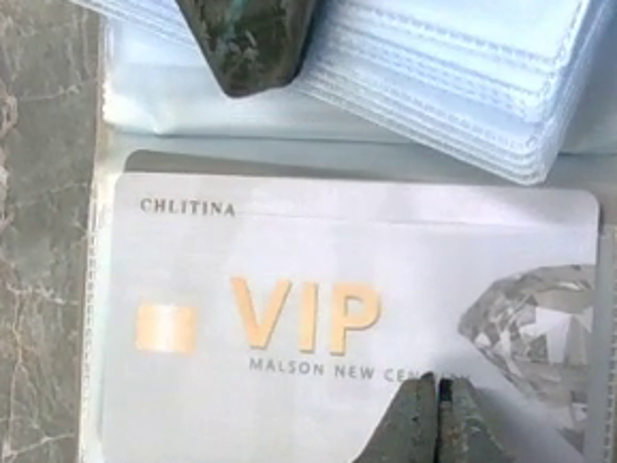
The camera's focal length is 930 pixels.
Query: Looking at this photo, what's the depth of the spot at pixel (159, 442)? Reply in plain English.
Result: The depth of the spot at pixel (159, 442) is 17.3 centimeters.
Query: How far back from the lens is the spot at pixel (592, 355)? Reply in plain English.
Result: From the look of it, the spot at pixel (592, 355) is 14.6 centimeters from the camera.
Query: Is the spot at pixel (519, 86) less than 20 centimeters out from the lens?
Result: Yes
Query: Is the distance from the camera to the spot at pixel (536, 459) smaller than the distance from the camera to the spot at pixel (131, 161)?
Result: Yes
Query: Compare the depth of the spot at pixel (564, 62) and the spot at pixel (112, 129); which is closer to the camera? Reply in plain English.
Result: Of the spot at pixel (564, 62) and the spot at pixel (112, 129), nearest the camera position is the spot at pixel (564, 62).
